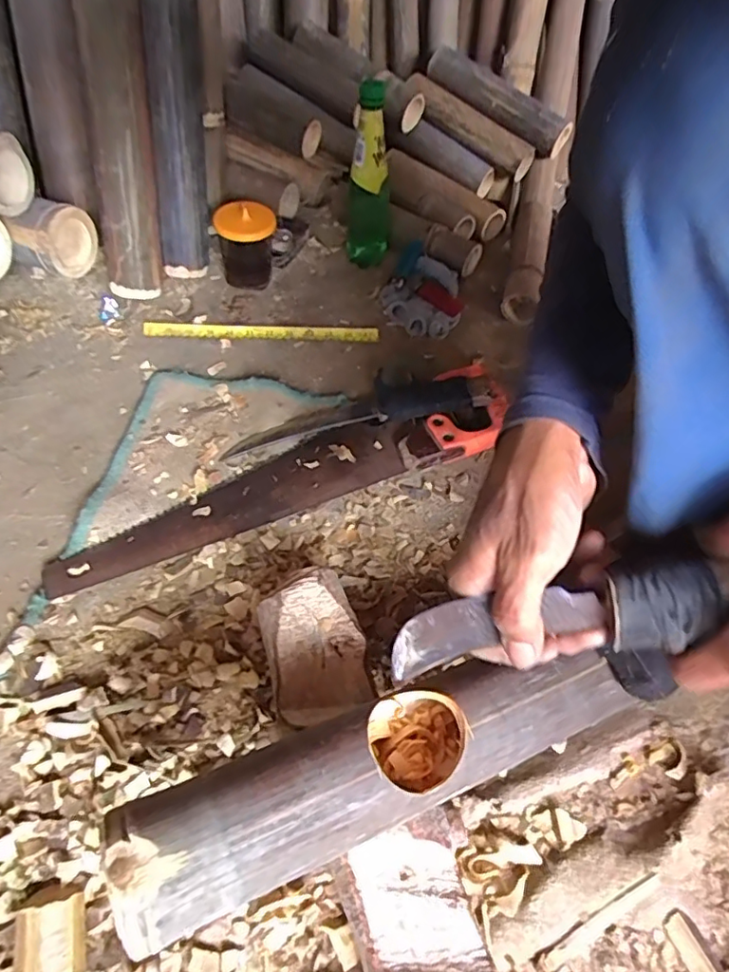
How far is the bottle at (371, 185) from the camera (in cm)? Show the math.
Edges: (373, 78), (366, 267)
Physical span: about 25.1 cm
Span in pixels = sqrt((373 - 366)^2 + (267 - 78)^2) = 189 px
Focal length: about 580 px
Depth = focal length * physical span / span in pixels = 580 * 25.1 / 189 = 77.0 cm
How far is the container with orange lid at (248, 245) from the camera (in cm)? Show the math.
Edges: (244, 200), (244, 289)
Physical span: about 12.1 cm
Span in pixels = 289 - 200 = 89 px
Depth = focal length * physical span / span in pixels = 580 * 12.1 / 89 = 78.9 cm
